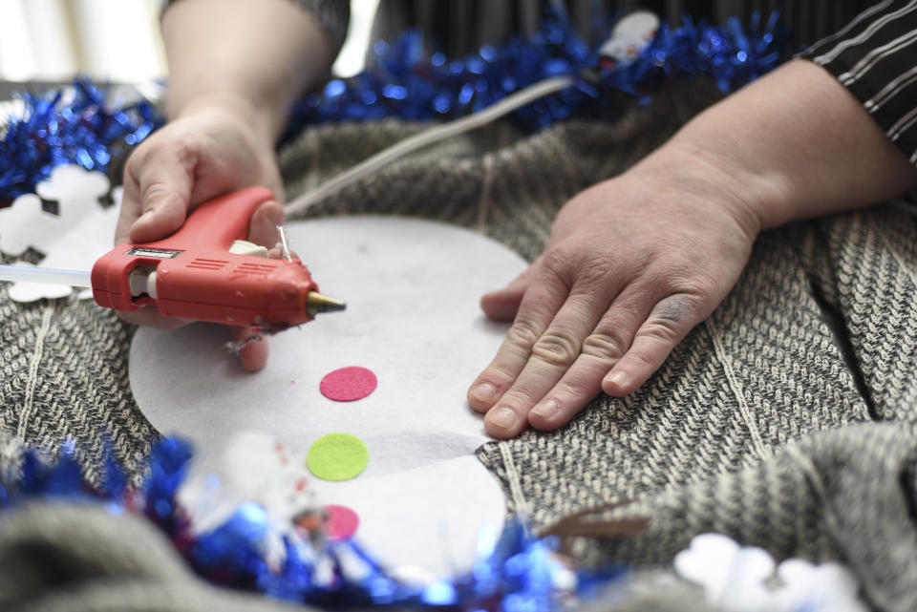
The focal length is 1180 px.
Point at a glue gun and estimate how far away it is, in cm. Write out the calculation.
Location: (212, 271)
Edges: (95, 263), (342, 302)
Size in pixels = sqrt((342 - 95)**2 + (302 - 263)**2) = 250 px
Actual size ~ 13.0 cm
Distance = focal length * actual size / size in pixels = 1180 * 13.0 / 250 = 61.4 cm
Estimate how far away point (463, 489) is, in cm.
61.7
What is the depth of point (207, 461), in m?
0.64
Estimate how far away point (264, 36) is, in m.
0.86
